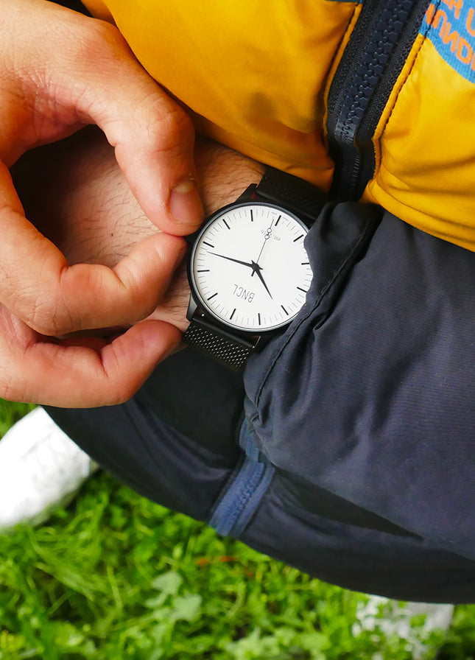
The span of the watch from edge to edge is 0.038 m.
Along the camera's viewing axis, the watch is 0.298 m out.
